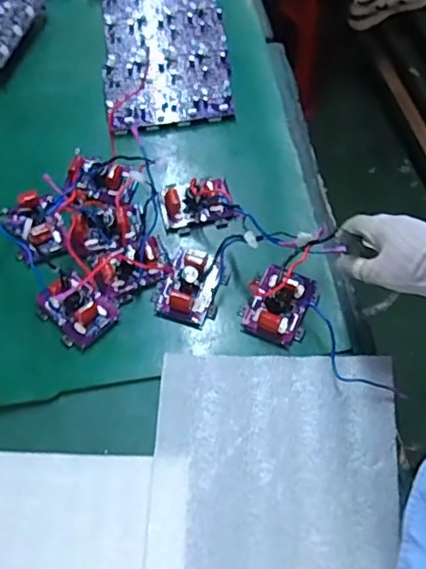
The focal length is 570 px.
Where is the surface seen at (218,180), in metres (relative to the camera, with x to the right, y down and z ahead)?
(0.008, -0.145, 0.800)

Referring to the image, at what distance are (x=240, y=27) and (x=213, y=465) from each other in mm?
703

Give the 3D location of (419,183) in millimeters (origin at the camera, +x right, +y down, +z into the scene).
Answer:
(616, -301, 1725)

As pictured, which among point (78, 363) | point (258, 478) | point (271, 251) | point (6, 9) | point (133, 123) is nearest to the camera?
point (258, 478)

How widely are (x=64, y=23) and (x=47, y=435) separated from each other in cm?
71.0

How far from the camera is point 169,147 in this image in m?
0.85

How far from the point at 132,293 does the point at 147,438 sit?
0.19m

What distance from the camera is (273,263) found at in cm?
75.3

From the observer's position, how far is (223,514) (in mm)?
595

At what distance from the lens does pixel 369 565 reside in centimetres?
57.4

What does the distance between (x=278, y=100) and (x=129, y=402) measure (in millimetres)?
524

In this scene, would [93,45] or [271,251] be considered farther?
[93,45]

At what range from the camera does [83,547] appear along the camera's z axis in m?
0.58

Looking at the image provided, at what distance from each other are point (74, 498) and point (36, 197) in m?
0.40

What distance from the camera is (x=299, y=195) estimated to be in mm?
813

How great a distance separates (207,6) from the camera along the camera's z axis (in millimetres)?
949

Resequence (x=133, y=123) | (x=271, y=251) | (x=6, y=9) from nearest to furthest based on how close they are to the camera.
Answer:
1. (x=271, y=251)
2. (x=133, y=123)
3. (x=6, y=9)

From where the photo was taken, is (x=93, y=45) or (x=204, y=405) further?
(x=93, y=45)

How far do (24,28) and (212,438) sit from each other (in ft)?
2.38

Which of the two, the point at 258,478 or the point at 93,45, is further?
the point at 93,45

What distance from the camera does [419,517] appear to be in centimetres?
50.1

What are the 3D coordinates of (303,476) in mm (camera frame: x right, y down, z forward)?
(99, 210, 617)

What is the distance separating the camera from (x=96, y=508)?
1.965 ft
